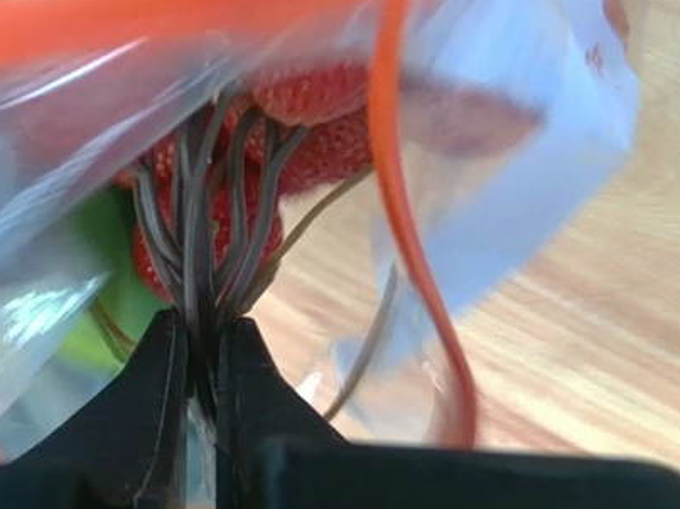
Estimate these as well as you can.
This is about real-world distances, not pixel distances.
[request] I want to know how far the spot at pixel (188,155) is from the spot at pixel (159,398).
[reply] Approx. 4.9 cm.
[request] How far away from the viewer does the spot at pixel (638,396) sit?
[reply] Approx. 27.6 cm.
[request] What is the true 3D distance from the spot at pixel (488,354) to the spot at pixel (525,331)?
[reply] Approx. 1.7 cm.
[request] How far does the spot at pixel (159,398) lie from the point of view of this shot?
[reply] Approx. 9.3 cm.
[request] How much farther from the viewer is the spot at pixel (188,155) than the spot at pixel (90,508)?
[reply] Approx. 8.8 cm.
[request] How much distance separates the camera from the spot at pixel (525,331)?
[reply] Approx. 28.0 cm.
